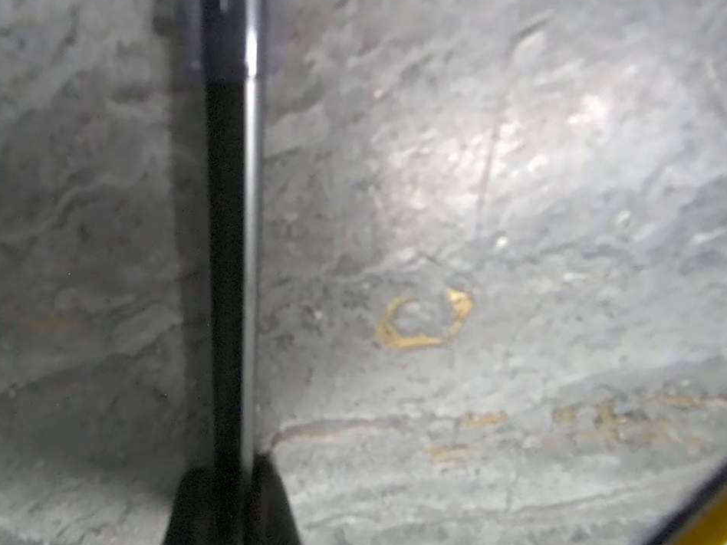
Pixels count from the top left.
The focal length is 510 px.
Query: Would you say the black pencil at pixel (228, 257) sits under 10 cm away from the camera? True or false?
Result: true
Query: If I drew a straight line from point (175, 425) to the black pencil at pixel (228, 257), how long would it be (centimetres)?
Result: roughly 3.5 cm
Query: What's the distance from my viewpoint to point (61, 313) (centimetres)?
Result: roughly 6.9 cm
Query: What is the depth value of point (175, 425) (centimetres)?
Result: roughly 8.5 cm
